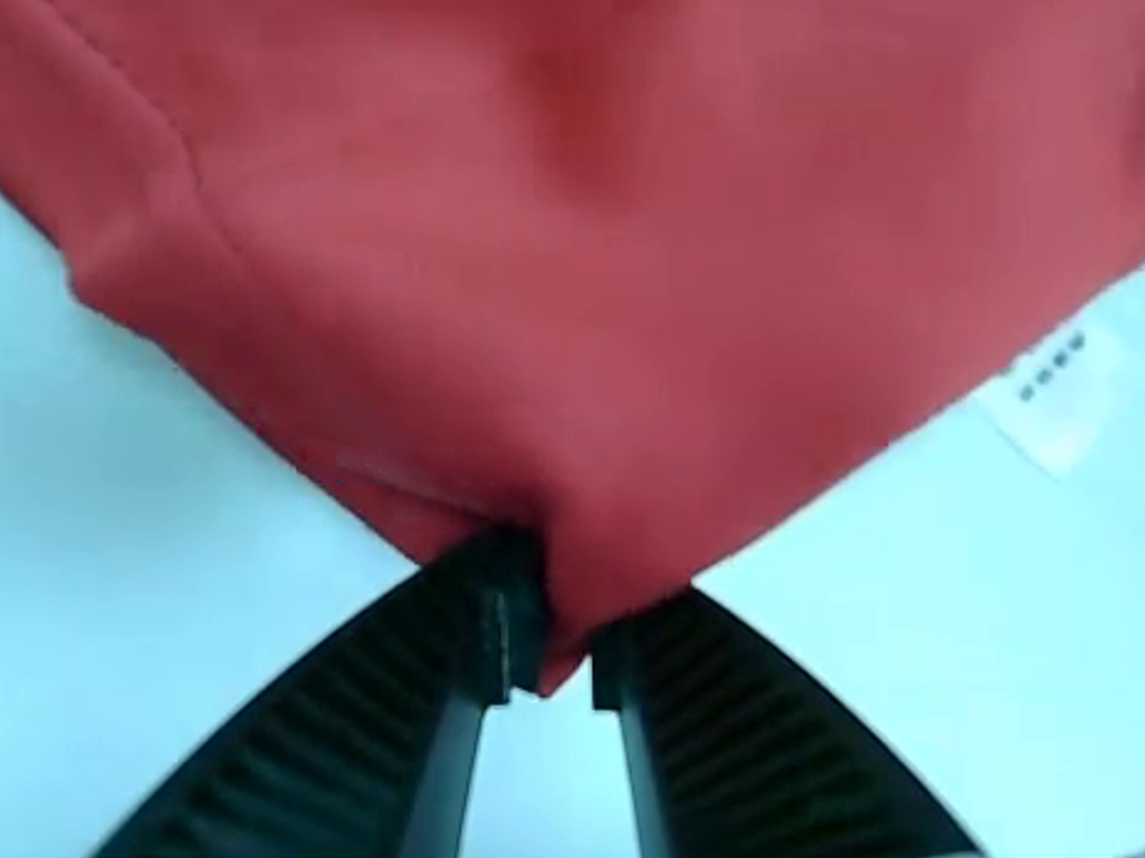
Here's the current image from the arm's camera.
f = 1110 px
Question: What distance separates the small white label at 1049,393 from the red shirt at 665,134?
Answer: ~6.3 cm

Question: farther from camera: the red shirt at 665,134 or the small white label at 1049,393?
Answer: The small white label, by depth.

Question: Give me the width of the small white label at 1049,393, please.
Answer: 1.9 cm

